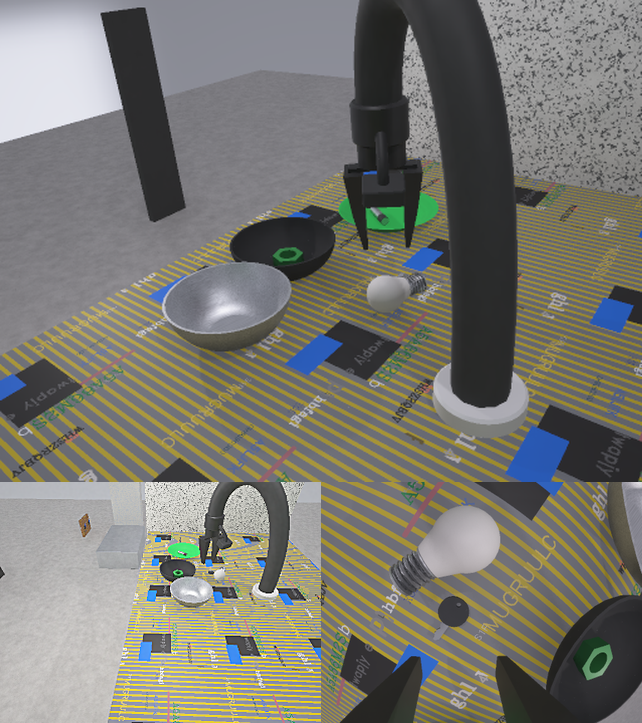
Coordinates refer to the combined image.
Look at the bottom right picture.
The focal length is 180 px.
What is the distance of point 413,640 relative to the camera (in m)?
0.152

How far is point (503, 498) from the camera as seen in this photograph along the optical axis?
131mm

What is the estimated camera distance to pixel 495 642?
16.0 centimetres

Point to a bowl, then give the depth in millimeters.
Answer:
[625,667], 163 millimeters

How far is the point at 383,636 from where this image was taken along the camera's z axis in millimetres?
149

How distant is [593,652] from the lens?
5.73 inches

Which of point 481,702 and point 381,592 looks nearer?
point 381,592

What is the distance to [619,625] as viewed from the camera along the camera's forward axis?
0.161 meters

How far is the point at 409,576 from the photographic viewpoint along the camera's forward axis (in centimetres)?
10.8

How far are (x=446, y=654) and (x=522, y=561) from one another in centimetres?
10.7

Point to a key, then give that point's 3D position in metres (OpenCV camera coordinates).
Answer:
[451, 614], at (-0.025, 0.010, 0.146)

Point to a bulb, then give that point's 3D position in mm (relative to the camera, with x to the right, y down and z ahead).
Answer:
(449, 549), at (-18, -30, 96)

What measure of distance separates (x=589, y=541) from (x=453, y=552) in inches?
5.29

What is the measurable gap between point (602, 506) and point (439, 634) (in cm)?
20.9

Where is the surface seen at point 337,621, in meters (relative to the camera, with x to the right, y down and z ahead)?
(-0.148, 0.018, 0.141)

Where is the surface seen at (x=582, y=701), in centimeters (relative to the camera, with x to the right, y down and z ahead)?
(12.6, 11.5, 17.0)

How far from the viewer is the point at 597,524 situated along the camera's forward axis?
5.58 inches

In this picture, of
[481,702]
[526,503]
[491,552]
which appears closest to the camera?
[491,552]

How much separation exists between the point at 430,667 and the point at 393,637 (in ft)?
0.152

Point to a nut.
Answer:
[588,653]
